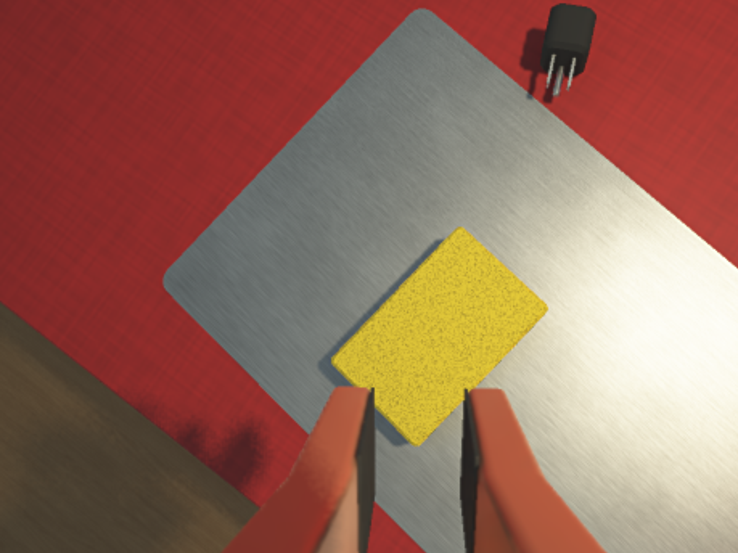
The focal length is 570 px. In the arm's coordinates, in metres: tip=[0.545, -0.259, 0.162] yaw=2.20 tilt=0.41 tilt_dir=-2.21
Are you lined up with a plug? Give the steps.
Plug: pixel (566, 42)
Going straight down, the gripper lands at: (471, 393)
Offset right in the image ≈ 0.056 m
Offset up in the image ≈ 0.208 m
Image right, in the arm's axes = (cos(yaw), sin(yaw)) = (cos(2.20), sin(2.20)) = (-0.589, 0.808)
Image up, in the arm's axes = (-sin(yaw), cos(yaw)) = (-0.808, -0.589)
Move = offset right × image right + offset up × image up = 0.056 × (-0.589, 0.808) + 0.208 × (-0.808, -0.589) = (-0.201, -0.077) m
Target = tip + move = (0.545, -0.259) + (-0.201, -0.077) = (0.344, -0.336) m
Distance to move = √((-0.201)² + (-0.077)²) = 0.215 m
Lined up (within 0.02 m)? 0.215 ≥ 0.02, so no
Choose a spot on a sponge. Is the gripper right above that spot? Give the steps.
Sponge: pixel (439, 335)
Going straight down, the gripper lands at: (471, 393)
Offset right in the image ≈ -0.017 m
Offset up in the image ≈ 0.035 m
Image right, in the arm's axes = (cos(yaw), sin(yaw)) = (cos(2.20), sin(2.20)) = (-0.589, 0.808)
Image up, in the arm's axes = (-sin(yaw), cos(yaw)) = (-0.808, -0.589)
Move = offset right × image right + offset up × image up = -0.017 × (-0.589, 0.808) + 0.035 × (-0.808, -0.589) = (-0.018, -0.034) m
Target = tip + move = (0.545, -0.259) + (-0.018, -0.034) = (0.527, -0.293) m
Distance to move = √((-0.018)² + (-0.034)²) = 0.038 m
Lined up (within 0.02 m)? 0.038 ≥ 0.02, so no
